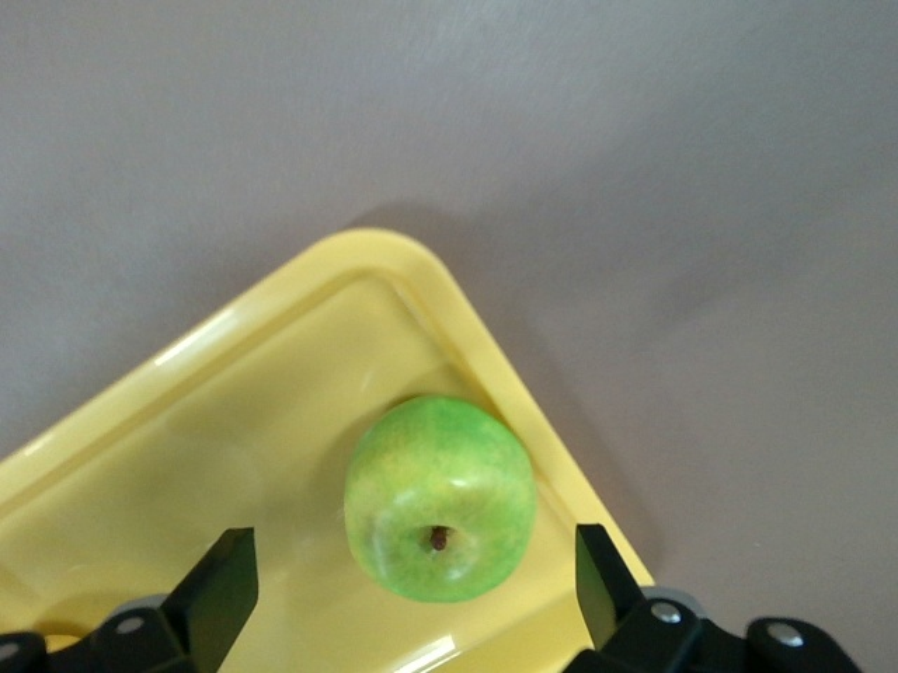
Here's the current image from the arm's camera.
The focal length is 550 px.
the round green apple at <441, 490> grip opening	7 centimeters.
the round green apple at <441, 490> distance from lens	20 centimeters.
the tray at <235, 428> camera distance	26 centimeters.
